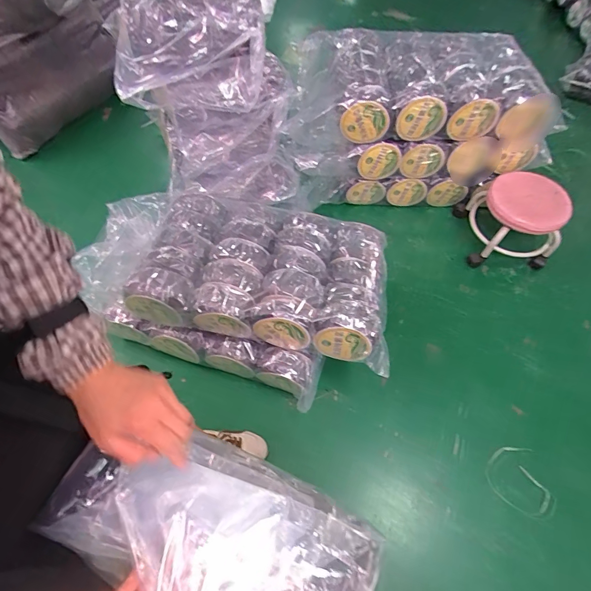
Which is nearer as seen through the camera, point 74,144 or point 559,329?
point 559,329

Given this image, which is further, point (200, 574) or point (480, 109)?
point (480, 109)

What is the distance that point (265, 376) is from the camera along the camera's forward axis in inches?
41.64

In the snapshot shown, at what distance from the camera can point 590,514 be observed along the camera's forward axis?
1011 millimetres

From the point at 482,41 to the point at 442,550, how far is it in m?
1.55

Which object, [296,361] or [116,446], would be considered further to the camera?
[296,361]

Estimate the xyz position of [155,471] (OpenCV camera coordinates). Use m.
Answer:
(-0.170, 0.215, 0.443)

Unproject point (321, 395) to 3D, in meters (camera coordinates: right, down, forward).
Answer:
(0.085, 0.322, 1.170)

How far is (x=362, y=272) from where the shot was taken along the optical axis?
100.9 cm

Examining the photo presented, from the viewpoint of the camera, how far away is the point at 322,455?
1.10m

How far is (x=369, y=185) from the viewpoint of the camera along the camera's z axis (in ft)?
4.56

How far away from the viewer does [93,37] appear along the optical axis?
157.3 cm

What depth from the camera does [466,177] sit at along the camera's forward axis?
1.40 metres

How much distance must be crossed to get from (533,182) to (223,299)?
110.4 cm

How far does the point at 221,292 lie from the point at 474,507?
2.966 ft

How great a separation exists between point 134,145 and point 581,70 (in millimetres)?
2254

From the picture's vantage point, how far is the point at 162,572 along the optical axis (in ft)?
1.27

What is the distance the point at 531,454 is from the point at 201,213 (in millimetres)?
1202

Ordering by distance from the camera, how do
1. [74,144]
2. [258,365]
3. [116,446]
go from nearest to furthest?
1. [116,446]
2. [258,365]
3. [74,144]

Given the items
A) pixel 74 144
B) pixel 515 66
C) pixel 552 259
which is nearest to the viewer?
pixel 515 66

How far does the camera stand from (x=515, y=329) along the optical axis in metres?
1.25

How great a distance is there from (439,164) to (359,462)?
1.04 meters

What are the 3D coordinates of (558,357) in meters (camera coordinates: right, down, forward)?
(0.880, 0.208, 1.219)
